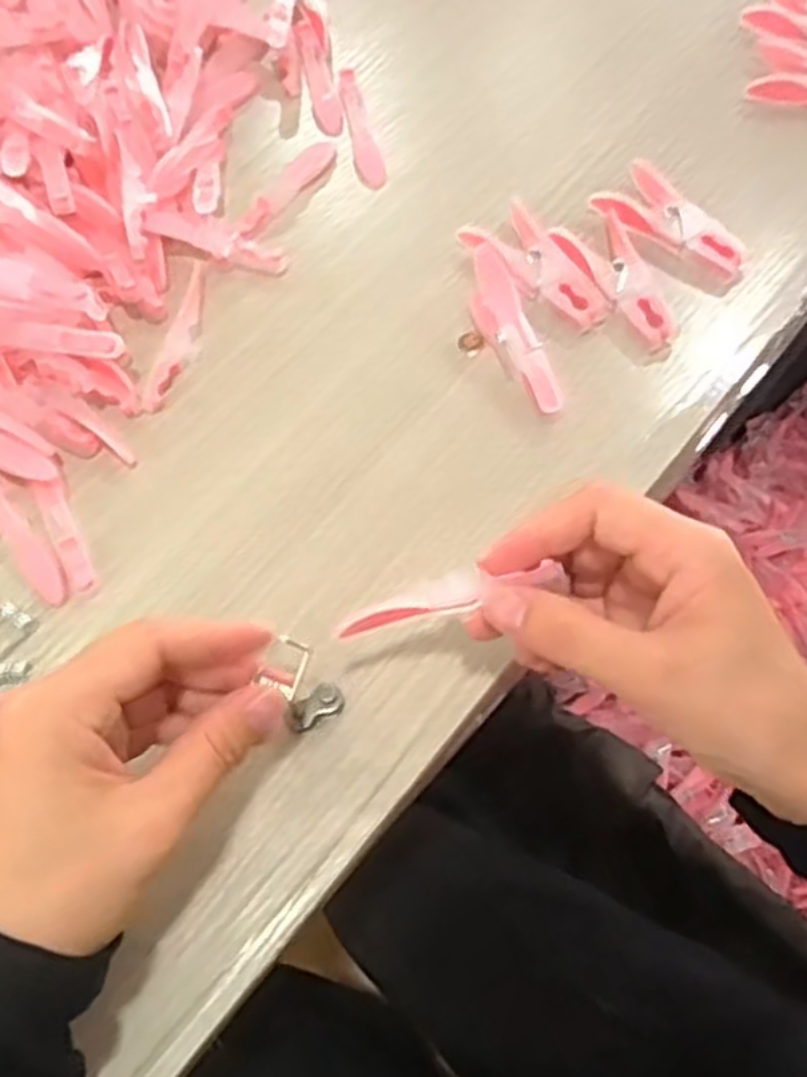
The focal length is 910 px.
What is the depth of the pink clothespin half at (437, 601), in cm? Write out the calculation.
Edge pixels: (345, 621), (565, 578)
True span ≈ 7.5 cm
Span in the image = √((565 - 345)² + (621 - 578)²) = 224 px
Distance = focal length × true span / span in the image = 910 × 7.5 / 224 = 30.5 cm
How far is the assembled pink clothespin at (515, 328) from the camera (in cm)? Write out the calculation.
Edge pixels: (478, 240), (550, 417)
True span ≈ 8.5 cm
Span in the image = √((550 - 478)² + (417 - 240)²) = 191 px
Distance = focal length × true span / span in the image = 910 × 8.5 / 191 = 40.5 cm
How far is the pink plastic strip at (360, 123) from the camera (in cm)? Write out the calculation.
Edge pixels: (339, 70), (378, 190)
True span ≈ 6.5 cm
Span in the image = √((378 - 339)² + (190 - 70)²) = 126 px
Distance = focal length × true span / span in the image = 910 × 6.5 / 126 = 46.9 cm
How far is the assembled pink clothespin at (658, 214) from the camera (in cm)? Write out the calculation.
Edge pixels: (593, 195), (740, 277)
True span ≈ 8.1 cm
Span in the image = √((740 - 593)² + (277 - 195)²) = 168 px
Distance = focal length × true span / span in the image = 910 × 8.1 / 168 = 43.9 cm
